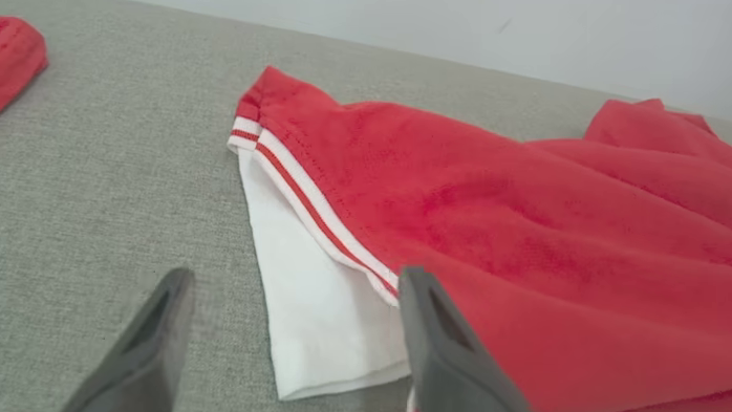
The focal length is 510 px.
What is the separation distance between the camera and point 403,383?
180 millimetres

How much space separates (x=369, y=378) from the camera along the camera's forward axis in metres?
0.176

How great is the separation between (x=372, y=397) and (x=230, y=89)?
206mm

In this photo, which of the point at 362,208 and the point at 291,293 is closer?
the point at 291,293

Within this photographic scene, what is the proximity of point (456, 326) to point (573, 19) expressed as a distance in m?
0.632

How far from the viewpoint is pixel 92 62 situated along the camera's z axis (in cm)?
29.7

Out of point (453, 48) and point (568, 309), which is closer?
point (568, 309)

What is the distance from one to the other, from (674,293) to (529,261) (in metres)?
0.063

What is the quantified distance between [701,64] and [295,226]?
0.658m

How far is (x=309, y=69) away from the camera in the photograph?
0.356 meters

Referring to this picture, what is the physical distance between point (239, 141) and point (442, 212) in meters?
0.097

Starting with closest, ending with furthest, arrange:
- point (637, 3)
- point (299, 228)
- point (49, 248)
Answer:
point (49, 248)
point (299, 228)
point (637, 3)

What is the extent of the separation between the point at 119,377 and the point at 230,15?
58.8 centimetres

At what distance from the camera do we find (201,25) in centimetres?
39.2

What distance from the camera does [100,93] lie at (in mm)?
268

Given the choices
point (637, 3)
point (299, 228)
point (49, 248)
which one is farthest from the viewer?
point (637, 3)

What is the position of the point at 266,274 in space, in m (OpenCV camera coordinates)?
(-0.038, 0.027, 0.195)

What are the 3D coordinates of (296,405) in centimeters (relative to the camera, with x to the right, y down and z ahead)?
(-2.3, 6.7, 16.3)

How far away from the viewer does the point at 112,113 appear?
255 mm

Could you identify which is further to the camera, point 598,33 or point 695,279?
point 598,33

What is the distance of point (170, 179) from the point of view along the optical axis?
0.225 meters

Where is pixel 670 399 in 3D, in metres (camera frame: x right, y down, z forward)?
(0.105, 0.068, 0.183)

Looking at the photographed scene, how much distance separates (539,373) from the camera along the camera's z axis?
0.562ft
